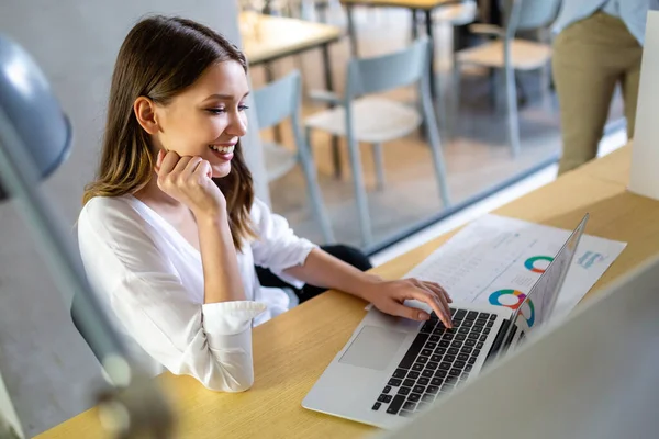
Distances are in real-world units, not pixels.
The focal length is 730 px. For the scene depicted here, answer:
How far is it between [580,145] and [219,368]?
143cm

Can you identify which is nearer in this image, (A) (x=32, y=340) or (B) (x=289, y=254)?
(B) (x=289, y=254)

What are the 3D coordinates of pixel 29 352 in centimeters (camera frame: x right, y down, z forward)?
(-85, 38, 207)

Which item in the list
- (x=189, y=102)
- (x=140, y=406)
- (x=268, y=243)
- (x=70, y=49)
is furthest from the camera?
(x=70, y=49)

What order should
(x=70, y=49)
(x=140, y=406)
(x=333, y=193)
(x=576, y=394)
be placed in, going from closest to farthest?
(x=140, y=406)
(x=576, y=394)
(x=70, y=49)
(x=333, y=193)

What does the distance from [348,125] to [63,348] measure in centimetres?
139

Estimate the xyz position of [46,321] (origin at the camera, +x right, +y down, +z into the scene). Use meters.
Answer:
(-0.80, 0.29, 2.06)

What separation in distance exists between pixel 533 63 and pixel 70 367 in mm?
2628

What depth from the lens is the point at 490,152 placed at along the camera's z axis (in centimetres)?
370

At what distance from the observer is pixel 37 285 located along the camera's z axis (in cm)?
200

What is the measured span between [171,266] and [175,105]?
0.26 metres

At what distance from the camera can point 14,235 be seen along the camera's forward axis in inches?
74.5

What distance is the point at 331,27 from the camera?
3381mm

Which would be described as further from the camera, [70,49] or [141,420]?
[70,49]

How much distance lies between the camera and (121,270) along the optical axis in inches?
44.0

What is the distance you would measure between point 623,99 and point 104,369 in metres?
2.04

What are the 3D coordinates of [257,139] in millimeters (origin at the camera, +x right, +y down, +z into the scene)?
(-232, -257, 2363)

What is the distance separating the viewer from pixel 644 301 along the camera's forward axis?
572mm

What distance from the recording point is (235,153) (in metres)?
1.38

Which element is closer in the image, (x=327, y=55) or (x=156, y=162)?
(x=156, y=162)

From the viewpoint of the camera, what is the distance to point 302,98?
4.73m

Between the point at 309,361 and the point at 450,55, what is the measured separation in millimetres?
4312

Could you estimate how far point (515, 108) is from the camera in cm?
420
